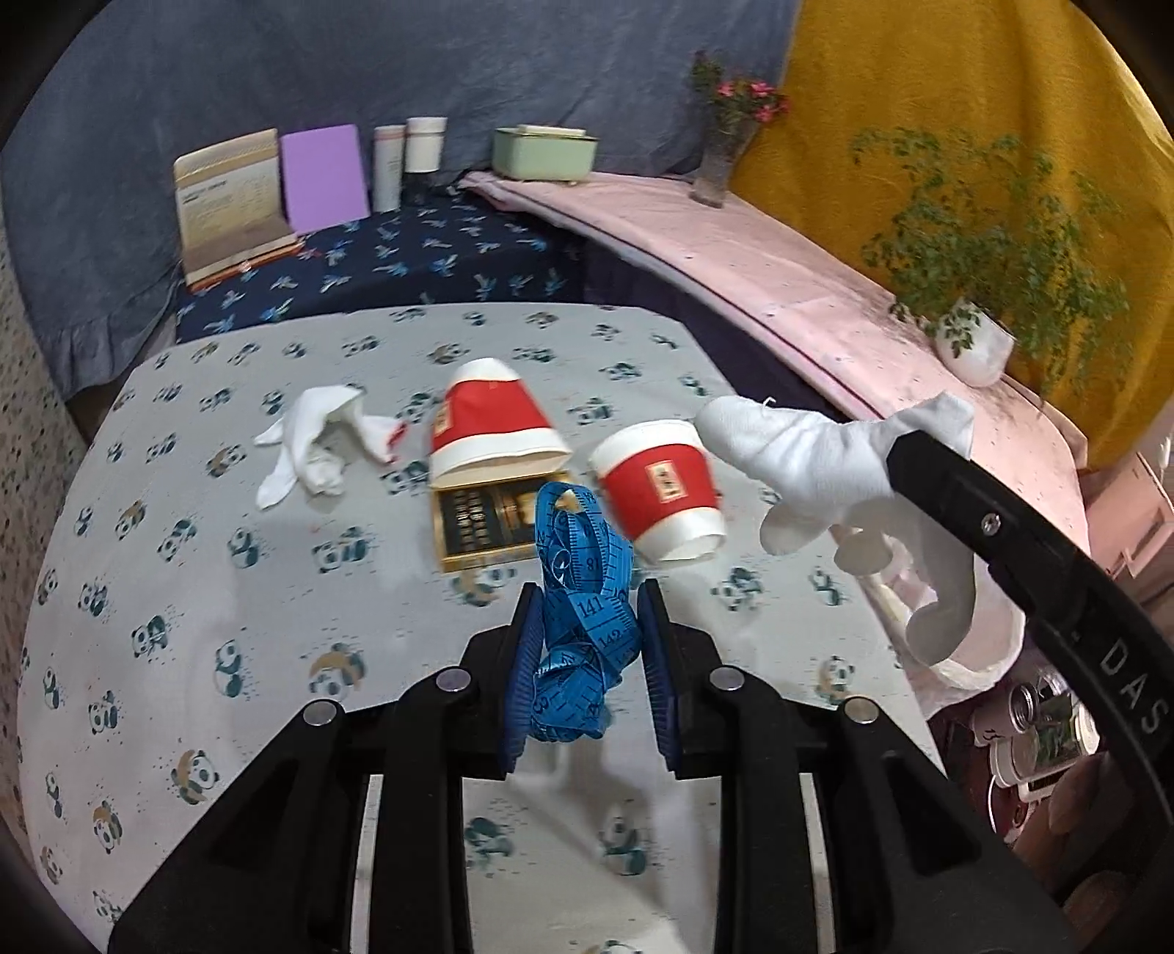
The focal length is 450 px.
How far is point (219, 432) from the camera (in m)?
0.279
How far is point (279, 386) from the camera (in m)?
0.326
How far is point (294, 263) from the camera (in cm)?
54.0
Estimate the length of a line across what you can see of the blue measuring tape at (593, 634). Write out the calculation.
Real size ~ 2.3 cm
Edges: (543, 611), (633, 613)
Size in the image = sqrt((633 - 543)**2 + (613 - 611)**2) = 90 px
